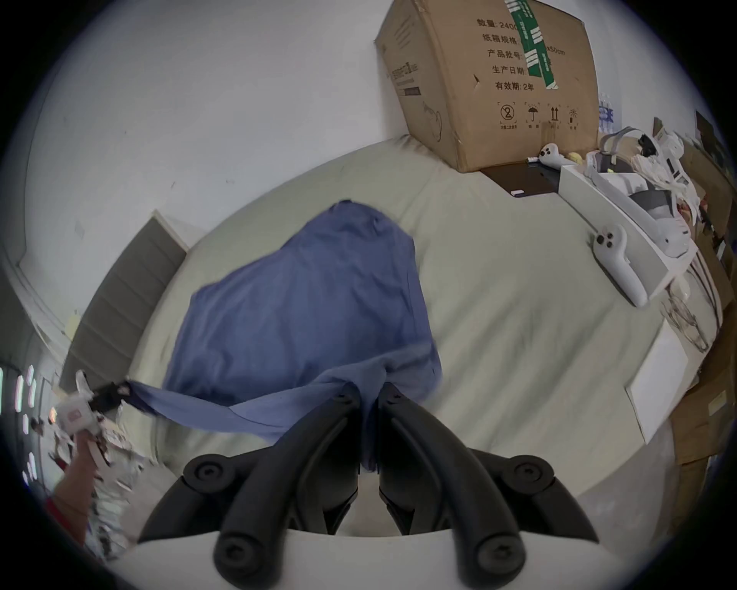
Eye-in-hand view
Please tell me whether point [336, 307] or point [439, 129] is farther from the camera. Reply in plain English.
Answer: Probably point [439, 129].
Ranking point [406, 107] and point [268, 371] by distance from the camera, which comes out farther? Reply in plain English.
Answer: Point [406, 107] is the farther one.
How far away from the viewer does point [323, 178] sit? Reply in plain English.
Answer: Point [323, 178] sits about 74.3cm away.
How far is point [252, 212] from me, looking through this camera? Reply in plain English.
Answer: 84.0cm, roughly.
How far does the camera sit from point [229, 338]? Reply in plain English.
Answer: I'd estimate 36.1cm.
